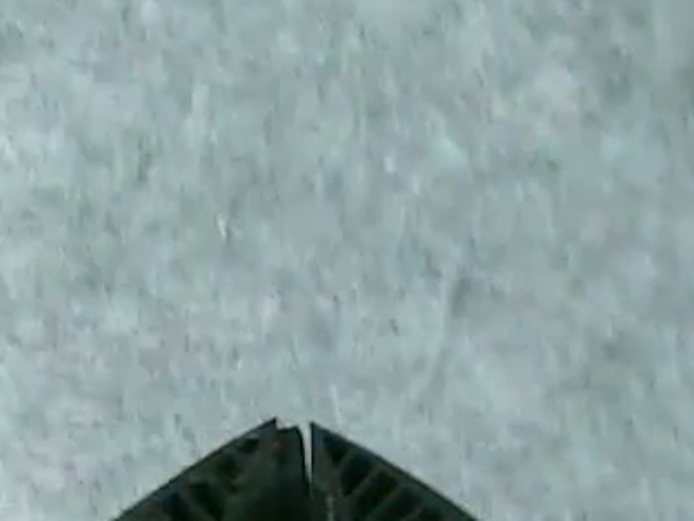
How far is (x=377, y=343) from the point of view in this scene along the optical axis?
0.230 meters

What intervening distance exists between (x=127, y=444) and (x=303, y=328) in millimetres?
53

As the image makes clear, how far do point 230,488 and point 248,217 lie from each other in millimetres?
119

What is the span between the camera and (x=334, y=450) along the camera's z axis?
0.131m

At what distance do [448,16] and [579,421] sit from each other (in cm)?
9.4

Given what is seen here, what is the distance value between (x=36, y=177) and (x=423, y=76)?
0.092 metres

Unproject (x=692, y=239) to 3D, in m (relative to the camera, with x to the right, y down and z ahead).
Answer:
(0.075, -0.005, 0.218)

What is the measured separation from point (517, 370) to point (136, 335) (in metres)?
0.090

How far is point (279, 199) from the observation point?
230 millimetres

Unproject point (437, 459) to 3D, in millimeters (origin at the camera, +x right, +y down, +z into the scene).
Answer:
(21, 46, 231)

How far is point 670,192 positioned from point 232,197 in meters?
0.097

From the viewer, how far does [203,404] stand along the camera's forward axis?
0.239m

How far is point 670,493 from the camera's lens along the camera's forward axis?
22.3 cm

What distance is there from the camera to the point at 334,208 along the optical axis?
0.228 meters

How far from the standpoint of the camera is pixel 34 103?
0.774 feet

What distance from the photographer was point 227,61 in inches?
8.98

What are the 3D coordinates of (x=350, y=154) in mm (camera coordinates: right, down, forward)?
(1, -23, 226)

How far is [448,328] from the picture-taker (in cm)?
22.8
